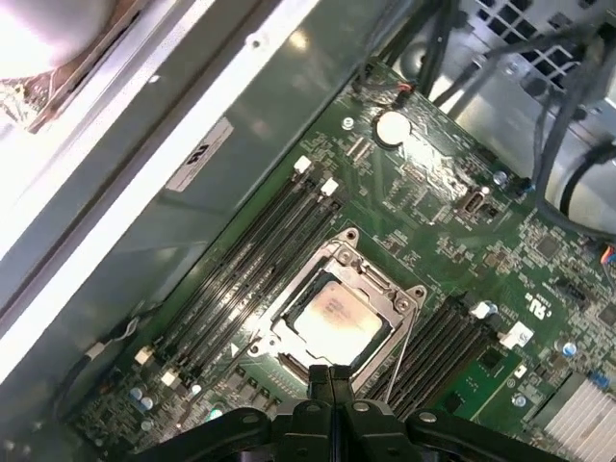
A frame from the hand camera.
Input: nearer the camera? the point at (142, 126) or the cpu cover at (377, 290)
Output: the point at (142, 126)
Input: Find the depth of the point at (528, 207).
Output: about 23.8 centimeters
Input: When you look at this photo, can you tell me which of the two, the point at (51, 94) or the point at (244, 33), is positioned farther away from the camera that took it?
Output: the point at (51, 94)
